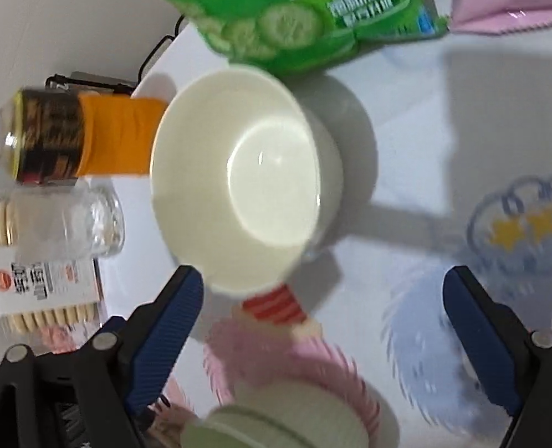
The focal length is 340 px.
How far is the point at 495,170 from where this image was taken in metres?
0.140

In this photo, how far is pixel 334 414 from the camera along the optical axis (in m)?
0.192

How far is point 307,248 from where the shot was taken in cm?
14.7

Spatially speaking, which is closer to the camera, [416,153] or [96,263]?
[416,153]

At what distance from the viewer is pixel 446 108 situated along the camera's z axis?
0.149 metres

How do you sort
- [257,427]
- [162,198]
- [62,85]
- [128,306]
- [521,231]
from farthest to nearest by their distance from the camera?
[62,85]
[128,306]
[162,198]
[257,427]
[521,231]

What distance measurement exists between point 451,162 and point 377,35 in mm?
73

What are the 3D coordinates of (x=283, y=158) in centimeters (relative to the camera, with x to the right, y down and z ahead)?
(0.4, -4.0, 20.8)

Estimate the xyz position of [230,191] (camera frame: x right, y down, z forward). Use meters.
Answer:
(-0.032, -0.022, 0.233)

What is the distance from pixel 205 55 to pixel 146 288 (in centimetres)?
22.7

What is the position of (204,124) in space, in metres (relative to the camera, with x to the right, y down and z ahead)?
(-0.044, -0.058, 0.195)

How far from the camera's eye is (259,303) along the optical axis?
0.241m

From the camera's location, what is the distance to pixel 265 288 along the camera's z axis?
0.155 metres

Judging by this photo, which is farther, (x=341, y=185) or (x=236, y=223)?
(x=236, y=223)

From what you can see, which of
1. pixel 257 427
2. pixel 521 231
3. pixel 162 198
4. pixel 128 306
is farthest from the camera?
pixel 128 306

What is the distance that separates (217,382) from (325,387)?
11.6 centimetres

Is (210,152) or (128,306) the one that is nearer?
(210,152)

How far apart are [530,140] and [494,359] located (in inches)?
4.55

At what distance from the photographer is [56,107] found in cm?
17.6

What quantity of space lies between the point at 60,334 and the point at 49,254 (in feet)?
1.237

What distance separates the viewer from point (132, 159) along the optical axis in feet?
0.793

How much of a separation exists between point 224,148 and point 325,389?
177 mm

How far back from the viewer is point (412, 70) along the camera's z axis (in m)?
0.155
